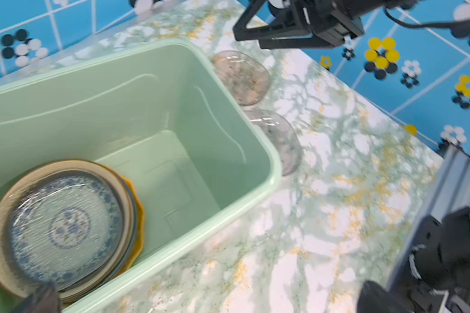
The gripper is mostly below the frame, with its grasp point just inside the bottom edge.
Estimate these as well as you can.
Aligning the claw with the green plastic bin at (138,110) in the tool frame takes 104 mm left and 115 mm down.
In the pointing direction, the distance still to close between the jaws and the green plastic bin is 391 mm.
